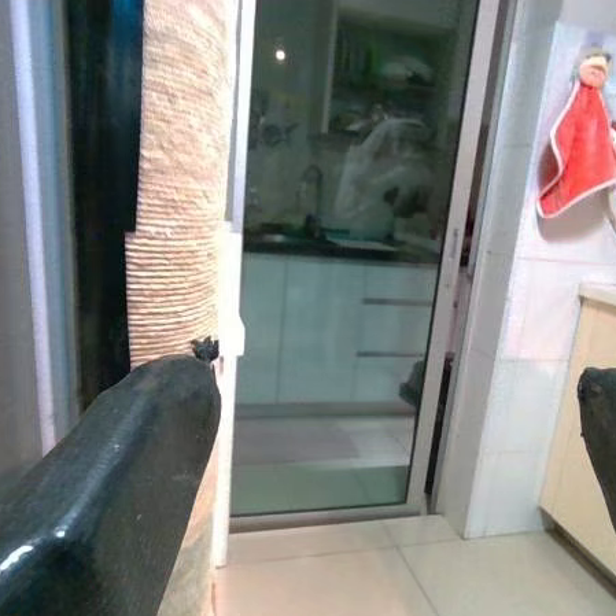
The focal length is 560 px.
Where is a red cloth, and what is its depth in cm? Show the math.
Pixel: (586, 155)
Opposite edges: (578, 201), (598, 89)
Apparent size = sqrt((598 - 578)**2 + (201 - 89)**2) = 114 px
True size ~ 24.7 cm
Distance from the camera = focal length * true size / apparent size = 560 * 24.7 / 114 = 121.3 cm
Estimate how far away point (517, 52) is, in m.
1.28
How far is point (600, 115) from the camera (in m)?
1.20
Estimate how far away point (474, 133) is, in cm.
133.3
